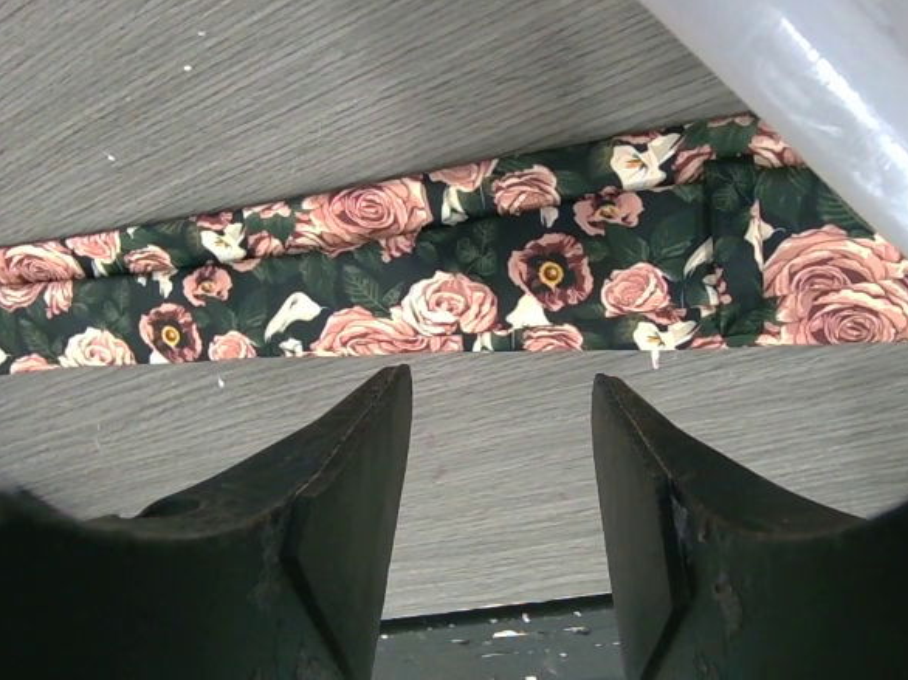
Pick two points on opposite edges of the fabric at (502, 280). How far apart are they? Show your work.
Actual size ≈ 5.8 cm
Endpoints: (498, 160), (505, 349)
Apparent size = √((505 - 498)² + (349 - 160)²) = 189 px
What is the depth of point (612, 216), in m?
0.184
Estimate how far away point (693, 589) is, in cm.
6.5
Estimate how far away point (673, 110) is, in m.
0.175
